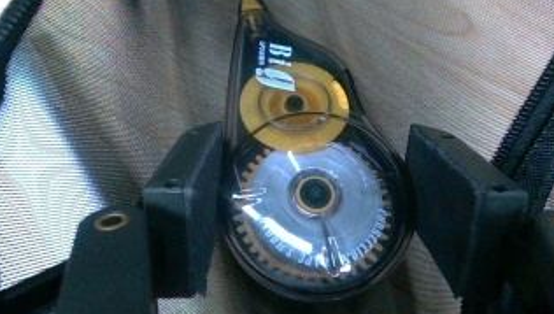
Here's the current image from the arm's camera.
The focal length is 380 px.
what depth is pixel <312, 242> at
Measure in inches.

3.5 in.

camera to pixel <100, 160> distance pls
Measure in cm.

12.7 cm.

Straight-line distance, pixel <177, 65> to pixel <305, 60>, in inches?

2.0 in.

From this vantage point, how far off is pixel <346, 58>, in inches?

5.4 in.

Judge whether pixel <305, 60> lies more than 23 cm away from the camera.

No.

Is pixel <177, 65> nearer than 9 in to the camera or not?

Yes.

